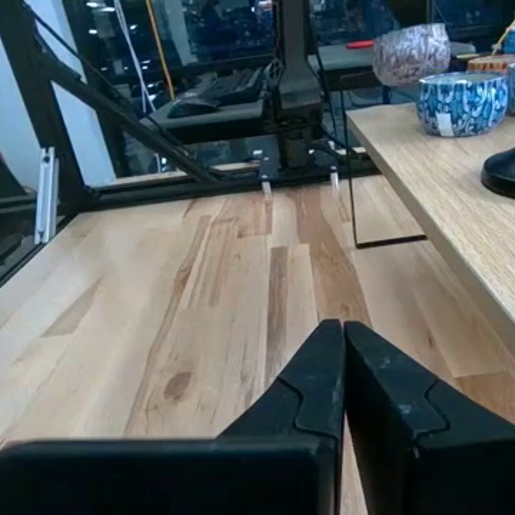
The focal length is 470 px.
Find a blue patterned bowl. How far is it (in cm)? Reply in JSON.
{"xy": [462, 100], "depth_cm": 31.1}
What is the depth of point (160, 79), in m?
3.540
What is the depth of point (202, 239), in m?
0.591
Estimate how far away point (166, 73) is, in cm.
352.2
